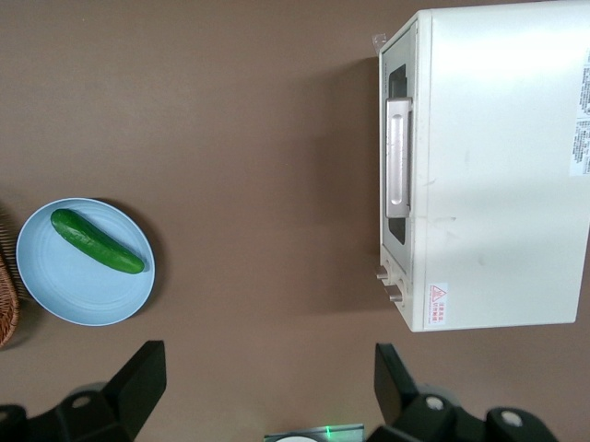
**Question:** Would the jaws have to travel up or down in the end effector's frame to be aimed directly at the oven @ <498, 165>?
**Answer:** up

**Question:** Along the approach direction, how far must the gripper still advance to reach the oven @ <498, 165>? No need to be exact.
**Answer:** 10 inches

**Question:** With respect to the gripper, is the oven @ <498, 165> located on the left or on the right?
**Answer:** right

